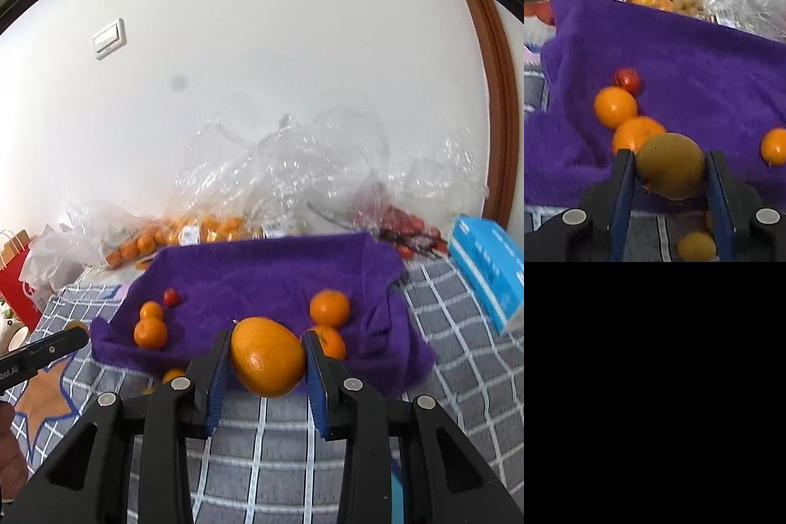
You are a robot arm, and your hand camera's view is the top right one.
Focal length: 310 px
Input: Figure out whether the brownish-green fruit near <671, 166> or pixel <690, 255> is nearer the camera. Tell me briefly.
Output: The brownish-green fruit near <671, 166> sits closer.
Input: Say whether pixel <712, 34> is located less than 470 millimetres from the camera that shot this.
Output: yes
Input: Depth estimate for pixel <724, 67>, please. Tell me briefly.
Output: It's roughly 342 millimetres from the lens.
Input: What depth does the camera see pixel <530, 157> at? Tell me briefly.
Output: 166 millimetres, roughly.
Input: Next: pixel <635, 129> or pixel <658, 117>, which is closer to the camera? Tell me briefly.
Output: That would be pixel <635, 129>.
Input: How far away does pixel <715, 155> sit from the point where this was shot? Tell me briefly.
Output: It's roughly 115 millimetres from the lens.
